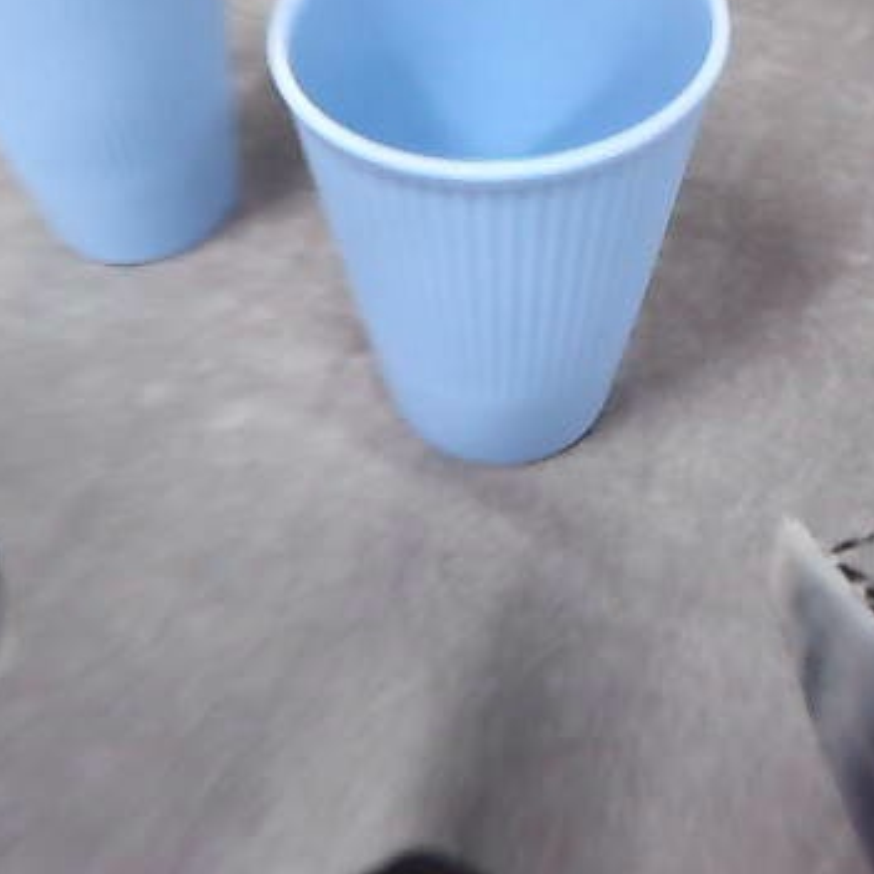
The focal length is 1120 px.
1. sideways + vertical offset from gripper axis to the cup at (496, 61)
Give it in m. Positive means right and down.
0.021, -0.043
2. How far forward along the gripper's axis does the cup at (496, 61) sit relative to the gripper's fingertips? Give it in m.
0.138
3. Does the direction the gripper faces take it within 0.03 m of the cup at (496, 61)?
nope
